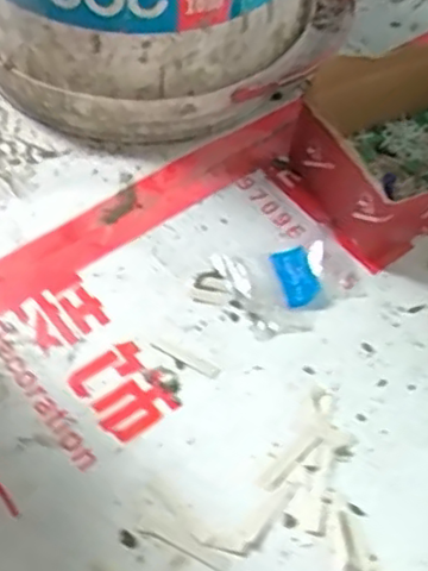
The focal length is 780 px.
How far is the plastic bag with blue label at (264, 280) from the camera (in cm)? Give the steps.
Edges: (190, 298), (356, 269)
Physical size ≈ 12.4 cm
Size in the image = sqrt((356 - 190)^2 + (298 - 269)^2) = 169 px
Depth = focal length * physical size / size in the image = 780 * 12.4 / 169 = 57.2 cm
